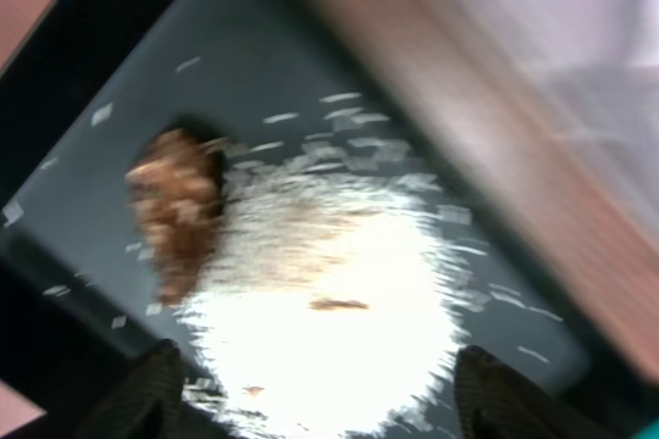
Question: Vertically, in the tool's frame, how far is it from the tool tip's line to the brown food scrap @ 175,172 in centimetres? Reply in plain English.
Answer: Moving 2.1 cm up aligns it.

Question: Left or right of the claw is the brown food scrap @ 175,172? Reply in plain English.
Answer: Left, judging by the image.

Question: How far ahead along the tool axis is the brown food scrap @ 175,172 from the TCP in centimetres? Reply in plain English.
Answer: 7.5 cm ahead.

